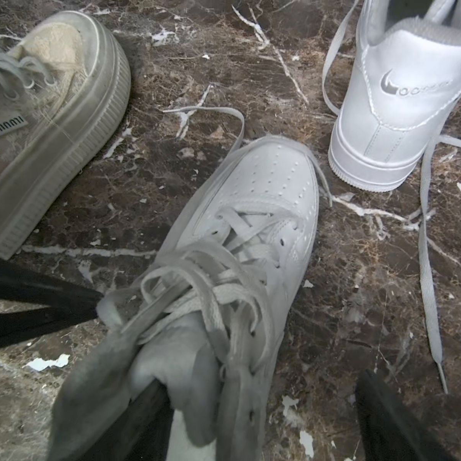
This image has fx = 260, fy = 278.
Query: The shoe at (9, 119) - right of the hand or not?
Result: no
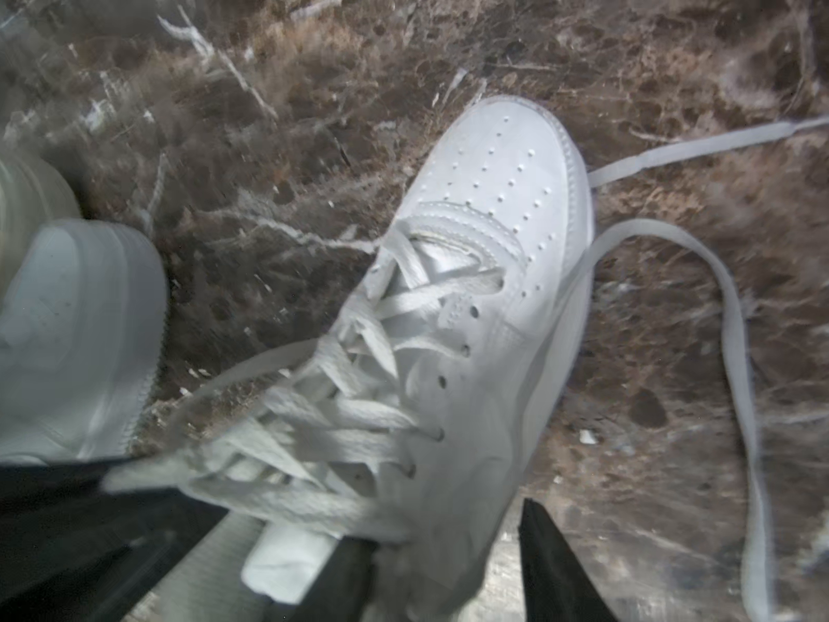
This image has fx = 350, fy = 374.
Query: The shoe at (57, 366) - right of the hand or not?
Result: no
